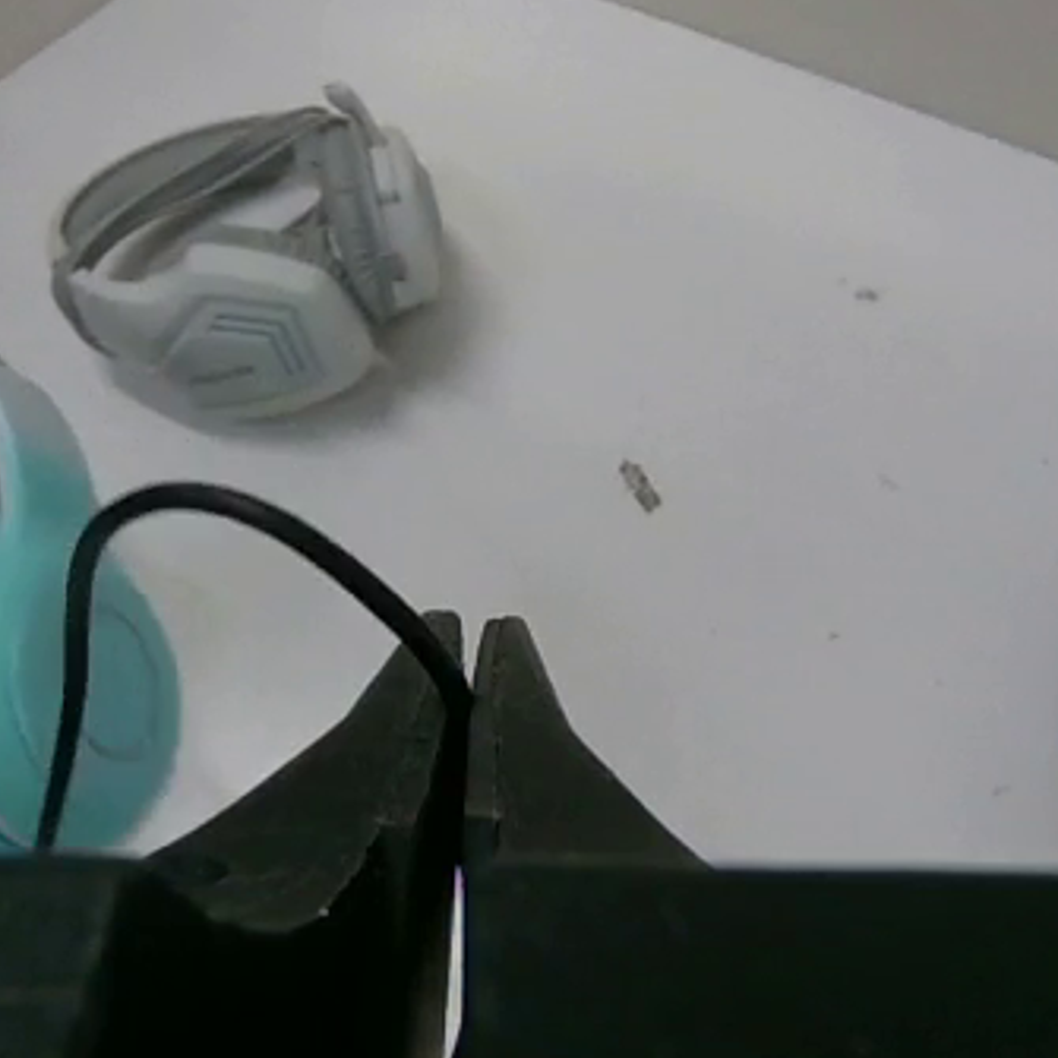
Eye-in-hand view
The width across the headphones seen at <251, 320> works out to 0.19 m.
